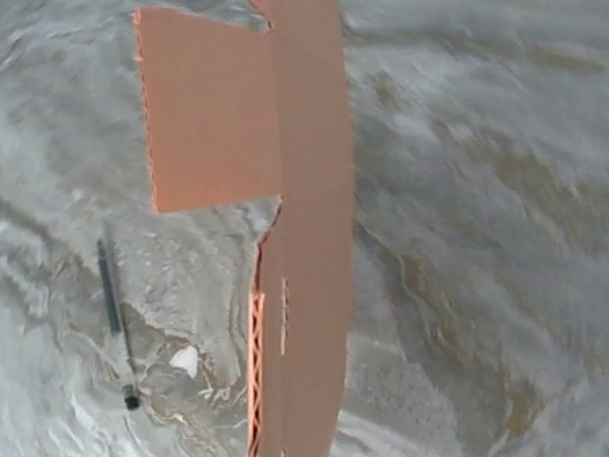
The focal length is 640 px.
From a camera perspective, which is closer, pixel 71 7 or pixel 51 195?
pixel 51 195

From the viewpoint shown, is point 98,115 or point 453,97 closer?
point 453,97

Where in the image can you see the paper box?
(301,116)

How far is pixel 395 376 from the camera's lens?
0.37 metres

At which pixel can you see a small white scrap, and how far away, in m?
(185,359), 0.406 m

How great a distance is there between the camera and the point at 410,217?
0.42m

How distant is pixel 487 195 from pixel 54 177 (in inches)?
13.26

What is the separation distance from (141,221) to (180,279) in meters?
0.06

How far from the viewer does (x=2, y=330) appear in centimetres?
45.3

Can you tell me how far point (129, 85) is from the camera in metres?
0.54

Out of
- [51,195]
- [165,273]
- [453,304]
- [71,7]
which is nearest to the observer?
[453,304]

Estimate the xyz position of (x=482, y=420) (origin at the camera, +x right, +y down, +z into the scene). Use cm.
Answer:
(9.5, 10.4, 34.6)

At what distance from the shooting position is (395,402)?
362 millimetres

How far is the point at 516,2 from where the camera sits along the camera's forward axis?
1.572 ft

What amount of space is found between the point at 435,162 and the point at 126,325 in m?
0.23

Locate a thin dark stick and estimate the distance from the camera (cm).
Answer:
(115, 319), 42.6 cm

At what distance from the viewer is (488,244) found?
1.294 ft

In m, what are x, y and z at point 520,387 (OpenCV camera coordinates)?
(0.116, 0.086, 0.351)

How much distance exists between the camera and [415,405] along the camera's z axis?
0.36m

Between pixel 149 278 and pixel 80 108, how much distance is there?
0.19m
